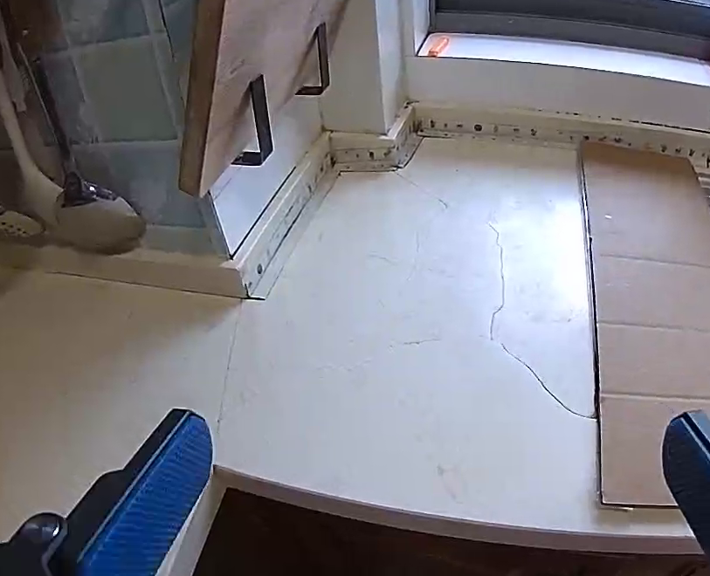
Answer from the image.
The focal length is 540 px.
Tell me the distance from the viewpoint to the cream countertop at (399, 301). roughly 20.2 inches
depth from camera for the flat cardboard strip roughly 17.3 inches
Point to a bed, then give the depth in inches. not found
